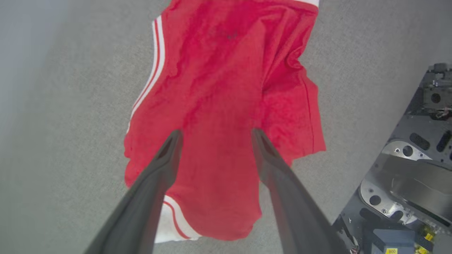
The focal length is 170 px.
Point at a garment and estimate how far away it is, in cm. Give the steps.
Position in the image: (230, 85)
Edge pixels: (130, 121), (319, 118)
Apparent span = √((319 - 130)² + (121 - 118)²) = 189 px
Real span ≈ 22.5 cm
Distance = focal length × real span / apparent span = 170 × 22.5 / 189 = 20.2 cm
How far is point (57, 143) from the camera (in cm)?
25.1
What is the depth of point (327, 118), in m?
0.22
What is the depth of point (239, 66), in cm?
19.6
